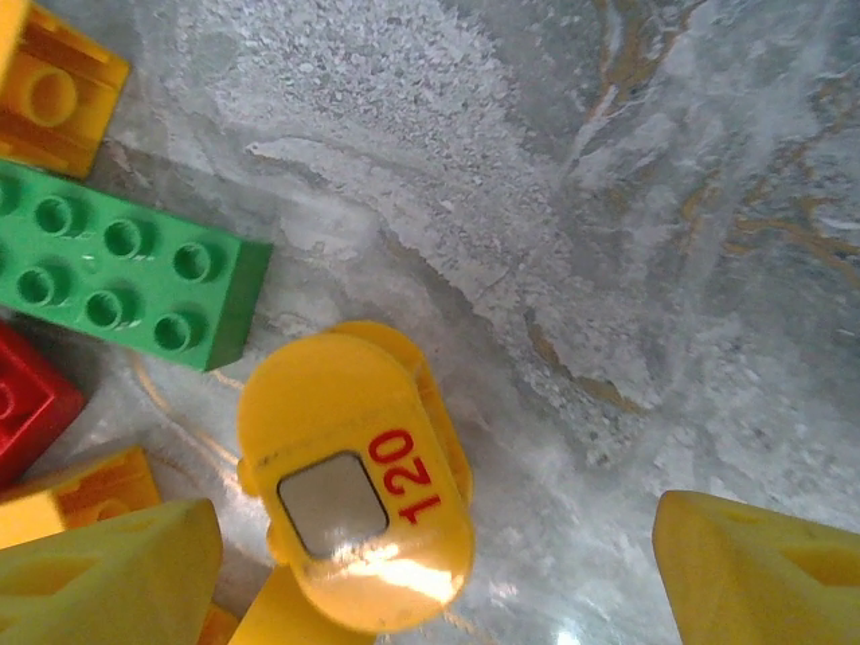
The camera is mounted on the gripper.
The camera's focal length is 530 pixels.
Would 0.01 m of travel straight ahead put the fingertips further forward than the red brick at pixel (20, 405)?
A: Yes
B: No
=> B
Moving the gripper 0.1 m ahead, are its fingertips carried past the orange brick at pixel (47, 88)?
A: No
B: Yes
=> B
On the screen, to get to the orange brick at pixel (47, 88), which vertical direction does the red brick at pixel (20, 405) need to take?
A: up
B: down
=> A
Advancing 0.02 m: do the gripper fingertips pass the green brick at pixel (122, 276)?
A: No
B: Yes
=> A
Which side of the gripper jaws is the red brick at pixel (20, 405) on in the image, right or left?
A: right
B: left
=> B
